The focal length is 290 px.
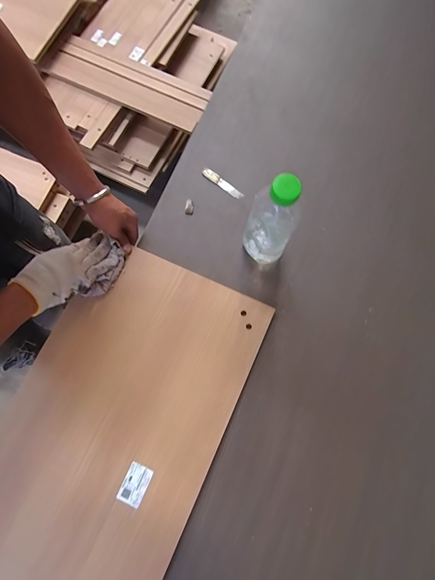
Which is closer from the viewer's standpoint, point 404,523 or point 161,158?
point 404,523

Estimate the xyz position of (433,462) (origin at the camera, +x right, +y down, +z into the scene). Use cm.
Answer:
(42.4, 33.9, 56.7)

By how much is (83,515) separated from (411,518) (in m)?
0.603

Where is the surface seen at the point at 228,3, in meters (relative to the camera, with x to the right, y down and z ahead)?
(0.052, -1.420, 1.433)

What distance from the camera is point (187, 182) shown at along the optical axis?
611mm

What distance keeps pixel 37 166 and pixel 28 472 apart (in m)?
0.974

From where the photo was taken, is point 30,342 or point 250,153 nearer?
point 250,153

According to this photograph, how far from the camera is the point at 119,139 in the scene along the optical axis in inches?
42.91

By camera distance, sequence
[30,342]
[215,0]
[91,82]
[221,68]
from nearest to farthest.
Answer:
[30,342] → [91,82] → [221,68] → [215,0]

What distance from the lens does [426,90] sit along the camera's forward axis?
27.62 inches

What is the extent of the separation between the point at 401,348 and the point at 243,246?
1.212 ft

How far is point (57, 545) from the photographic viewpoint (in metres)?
0.477

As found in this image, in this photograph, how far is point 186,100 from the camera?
102.0 centimetres

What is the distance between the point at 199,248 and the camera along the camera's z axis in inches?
23.82

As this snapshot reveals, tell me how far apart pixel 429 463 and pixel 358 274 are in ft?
1.301

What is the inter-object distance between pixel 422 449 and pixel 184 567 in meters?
0.495

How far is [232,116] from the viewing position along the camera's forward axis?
66.8cm

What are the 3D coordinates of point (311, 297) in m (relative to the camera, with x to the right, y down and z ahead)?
(0.191, 0.016, 0.588)

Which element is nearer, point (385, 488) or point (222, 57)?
point (385, 488)

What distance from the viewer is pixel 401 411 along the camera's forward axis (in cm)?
59.2

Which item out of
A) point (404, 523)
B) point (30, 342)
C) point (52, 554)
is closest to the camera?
point (52, 554)

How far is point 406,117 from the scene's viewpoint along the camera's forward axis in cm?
77.8

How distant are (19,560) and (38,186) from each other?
1.028 metres
